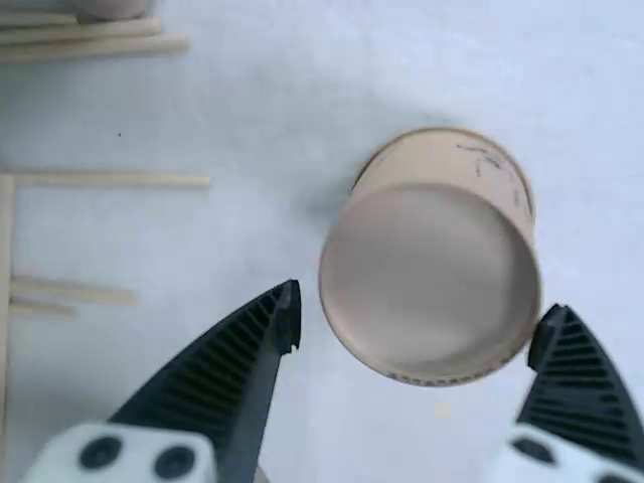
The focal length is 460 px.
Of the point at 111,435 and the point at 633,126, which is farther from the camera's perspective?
the point at 633,126

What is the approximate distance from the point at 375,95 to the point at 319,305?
0.318 feet

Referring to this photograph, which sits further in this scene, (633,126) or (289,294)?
(633,126)

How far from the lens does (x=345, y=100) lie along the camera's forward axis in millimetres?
186

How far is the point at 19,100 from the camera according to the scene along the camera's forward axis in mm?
180

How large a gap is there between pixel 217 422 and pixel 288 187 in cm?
12.4

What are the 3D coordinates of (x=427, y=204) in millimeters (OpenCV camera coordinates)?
(30, -8, 123)

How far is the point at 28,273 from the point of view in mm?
202

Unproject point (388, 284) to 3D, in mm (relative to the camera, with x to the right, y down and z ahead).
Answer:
(21, 14, 132)

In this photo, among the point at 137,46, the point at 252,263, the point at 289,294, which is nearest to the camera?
the point at 289,294

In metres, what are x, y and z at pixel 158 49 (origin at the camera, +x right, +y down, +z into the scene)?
(-0.061, -0.071, 0.177)

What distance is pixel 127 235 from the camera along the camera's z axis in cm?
19.9

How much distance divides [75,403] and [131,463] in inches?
7.21

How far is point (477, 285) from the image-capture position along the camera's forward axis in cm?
12.9

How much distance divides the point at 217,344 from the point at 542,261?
0.167 meters

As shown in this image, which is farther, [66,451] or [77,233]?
[77,233]

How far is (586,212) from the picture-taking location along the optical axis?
206mm

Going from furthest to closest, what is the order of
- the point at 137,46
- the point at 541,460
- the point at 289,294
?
the point at 137,46 → the point at 289,294 → the point at 541,460

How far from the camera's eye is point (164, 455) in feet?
0.244

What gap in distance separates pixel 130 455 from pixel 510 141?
181 mm

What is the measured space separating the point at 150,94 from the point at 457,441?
0.225 m

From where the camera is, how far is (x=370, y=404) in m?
0.233

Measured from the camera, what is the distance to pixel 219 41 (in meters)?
0.177
